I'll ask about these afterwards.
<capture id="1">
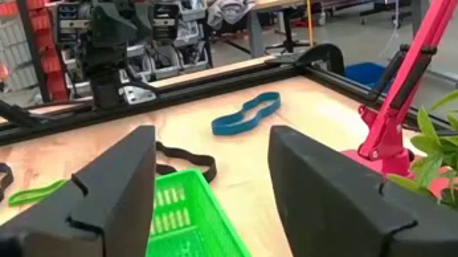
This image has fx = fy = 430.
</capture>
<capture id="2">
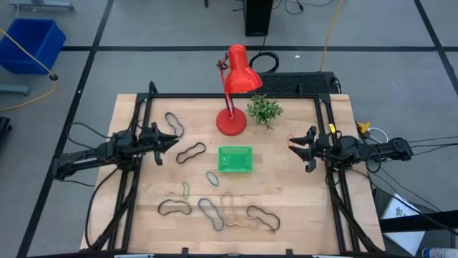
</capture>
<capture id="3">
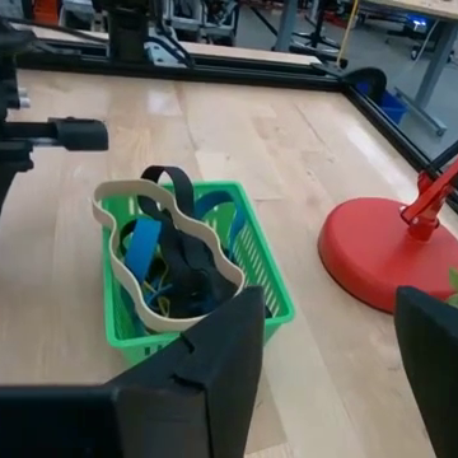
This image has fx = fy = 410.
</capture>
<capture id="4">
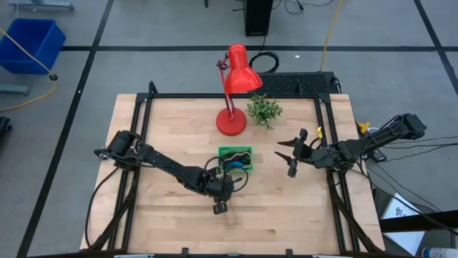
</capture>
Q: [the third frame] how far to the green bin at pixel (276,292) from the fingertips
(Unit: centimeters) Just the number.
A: 17.5
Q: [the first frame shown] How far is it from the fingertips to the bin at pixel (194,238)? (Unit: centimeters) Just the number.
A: 32.3
